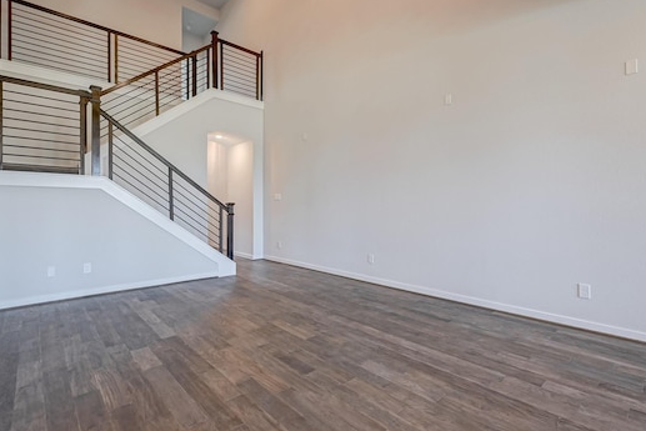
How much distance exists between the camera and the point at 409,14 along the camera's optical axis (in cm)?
413

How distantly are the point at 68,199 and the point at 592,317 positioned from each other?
5411 mm

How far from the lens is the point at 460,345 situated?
8.58ft

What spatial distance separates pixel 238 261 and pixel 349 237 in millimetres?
2469

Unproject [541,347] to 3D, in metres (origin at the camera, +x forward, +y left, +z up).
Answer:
(2.57, -1.71, -1.03)

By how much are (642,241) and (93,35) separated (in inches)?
343

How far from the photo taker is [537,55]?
3085mm

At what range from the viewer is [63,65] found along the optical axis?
6.02 meters

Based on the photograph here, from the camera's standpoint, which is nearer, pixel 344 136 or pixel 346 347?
pixel 346 347

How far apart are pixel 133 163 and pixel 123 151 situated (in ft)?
1.81

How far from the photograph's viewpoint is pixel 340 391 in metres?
1.97

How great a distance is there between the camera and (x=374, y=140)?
15.1 ft

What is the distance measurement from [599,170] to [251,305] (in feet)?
11.6

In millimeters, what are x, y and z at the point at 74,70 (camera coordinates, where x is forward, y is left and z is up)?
(6117, 4574, 2678)

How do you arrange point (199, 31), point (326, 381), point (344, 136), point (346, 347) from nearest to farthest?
1. point (326, 381)
2. point (346, 347)
3. point (344, 136)
4. point (199, 31)

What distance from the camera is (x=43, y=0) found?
19.3ft

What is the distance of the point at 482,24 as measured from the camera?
11.3 feet

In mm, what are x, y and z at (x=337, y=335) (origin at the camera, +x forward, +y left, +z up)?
(2815, -132, -1015)

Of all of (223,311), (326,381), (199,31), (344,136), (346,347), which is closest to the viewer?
(326,381)

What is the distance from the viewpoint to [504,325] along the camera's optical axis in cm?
304

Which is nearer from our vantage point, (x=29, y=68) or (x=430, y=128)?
(x=430, y=128)

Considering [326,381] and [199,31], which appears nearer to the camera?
[326,381]

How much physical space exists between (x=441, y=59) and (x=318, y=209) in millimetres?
2814
